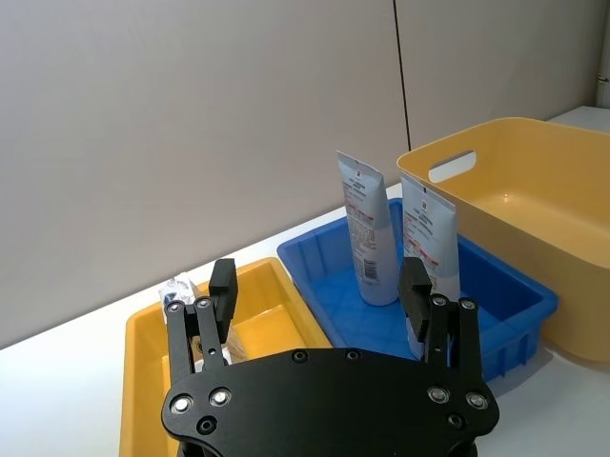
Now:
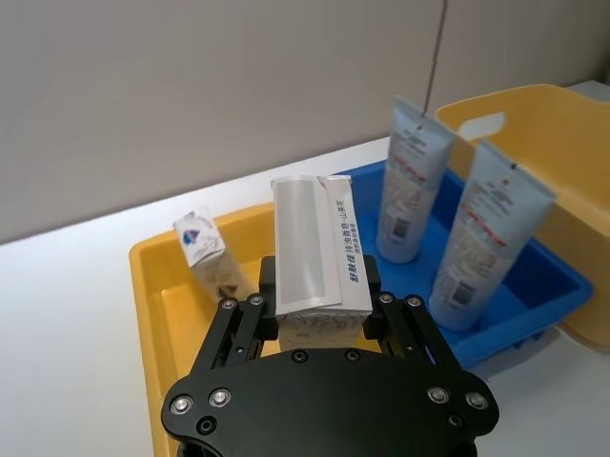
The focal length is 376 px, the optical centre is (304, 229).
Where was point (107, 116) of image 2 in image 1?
[111, 209]
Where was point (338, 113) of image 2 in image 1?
[323, 177]
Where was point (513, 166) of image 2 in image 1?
[423, 189]
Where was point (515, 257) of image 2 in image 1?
[454, 275]
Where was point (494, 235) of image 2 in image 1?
[428, 257]
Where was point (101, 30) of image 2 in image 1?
[99, 142]
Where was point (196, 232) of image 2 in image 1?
[174, 294]
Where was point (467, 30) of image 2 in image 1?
[430, 86]
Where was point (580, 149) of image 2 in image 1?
[546, 169]
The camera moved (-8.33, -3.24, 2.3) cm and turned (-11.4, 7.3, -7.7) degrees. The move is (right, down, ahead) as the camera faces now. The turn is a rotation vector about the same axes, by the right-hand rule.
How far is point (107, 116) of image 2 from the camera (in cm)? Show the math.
In image 1: (111, 209)
Lens distortion: small
Without the rotation = (111, 209) rotated by (11.4, -7.3, 7.7) degrees = (47, 95)
Shift in x = 47 - 107 = -60 px
Pixels from centre = 47 - 304 = -257 px
Depth = (focal length · move right - pixels from centre · move ahead) / shift = (376 · (-8.33) - (-257) · 2.3) / (-60) = (-3132.08 - (-591.1)) / (-60) = -2540.98 / (-60) = 42.3 cm
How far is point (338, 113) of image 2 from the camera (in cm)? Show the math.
In image 1: (323, 177)
Lens distortion: small
Without the rotation = (323, 177) rotated by (11.4, -7.3, 7.7) degrees = (287, 98)
Shift in x = 287 - 338 = -51 px
Pixels from centre = 287 - 304 = -17 px
Depth = (focal length · move right - pixels from centre · move ahead) / shift = (376 · (-8.33) - (-17) · 2.3) / (-51) = (-3132.08 - (-39.1)) / (-51) = -3092.98 / (-51) = 60.6 cm
